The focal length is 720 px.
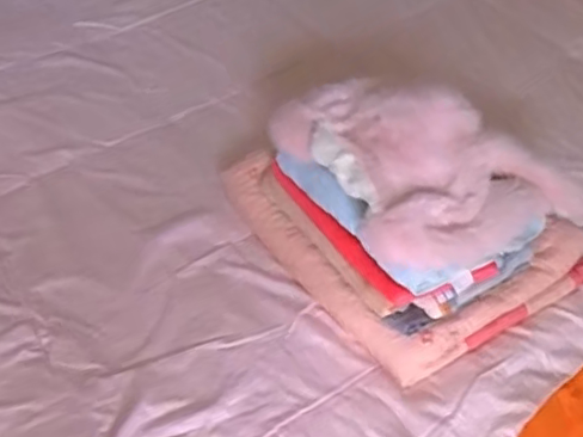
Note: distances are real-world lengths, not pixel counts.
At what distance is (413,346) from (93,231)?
54.4 cm

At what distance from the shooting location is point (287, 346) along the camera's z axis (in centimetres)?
103.1

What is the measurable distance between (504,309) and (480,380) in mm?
110

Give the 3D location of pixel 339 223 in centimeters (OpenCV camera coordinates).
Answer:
(7.2, 0.8, 106.3)

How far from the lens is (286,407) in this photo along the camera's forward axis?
966mm

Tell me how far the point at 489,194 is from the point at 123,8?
108.5 centimetres

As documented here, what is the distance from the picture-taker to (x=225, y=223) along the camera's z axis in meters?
1.192

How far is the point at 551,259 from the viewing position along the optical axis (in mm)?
1092

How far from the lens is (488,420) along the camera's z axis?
3.136 ft

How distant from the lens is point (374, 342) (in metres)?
1.034

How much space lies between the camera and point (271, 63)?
1.580 metres

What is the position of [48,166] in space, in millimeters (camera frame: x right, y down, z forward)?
(-429, -92, 1295)

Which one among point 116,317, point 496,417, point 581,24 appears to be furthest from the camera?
point 581,24

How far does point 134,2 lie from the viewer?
68.20 inches

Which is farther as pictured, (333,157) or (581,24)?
(581,24)

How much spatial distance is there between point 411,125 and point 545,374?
1.321ft

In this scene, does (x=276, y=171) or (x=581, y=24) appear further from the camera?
(x=581, y=24)

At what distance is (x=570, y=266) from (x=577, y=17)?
2.707 ft

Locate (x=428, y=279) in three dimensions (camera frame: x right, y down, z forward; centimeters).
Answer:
(18.6, 8.4, 97.3)

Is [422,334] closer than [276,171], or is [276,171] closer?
[422,334]

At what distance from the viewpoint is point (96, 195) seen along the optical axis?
124.6cm

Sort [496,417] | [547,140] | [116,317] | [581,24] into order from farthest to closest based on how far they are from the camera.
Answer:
[581,24], [547,140], [116,317], [496,417]

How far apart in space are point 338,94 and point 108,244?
43.2cm
